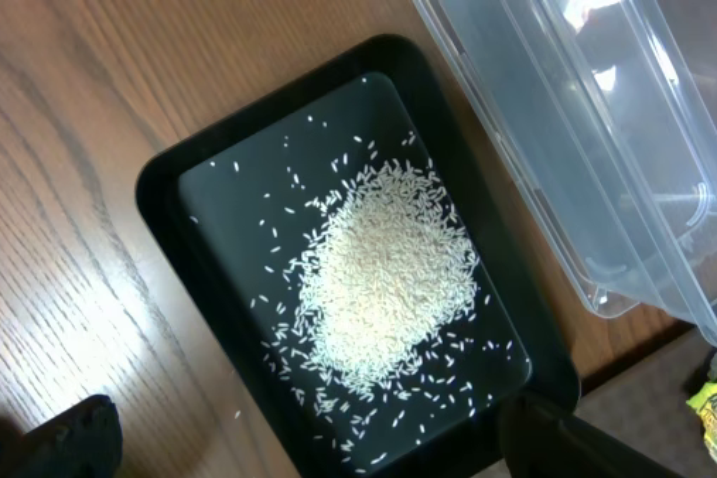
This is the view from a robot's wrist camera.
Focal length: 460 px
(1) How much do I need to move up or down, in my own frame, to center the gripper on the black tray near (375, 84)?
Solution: 4.1 centimetres up
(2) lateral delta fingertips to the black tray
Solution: 4.5 centimetres to the right
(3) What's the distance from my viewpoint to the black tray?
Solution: ~30.0 centimetres
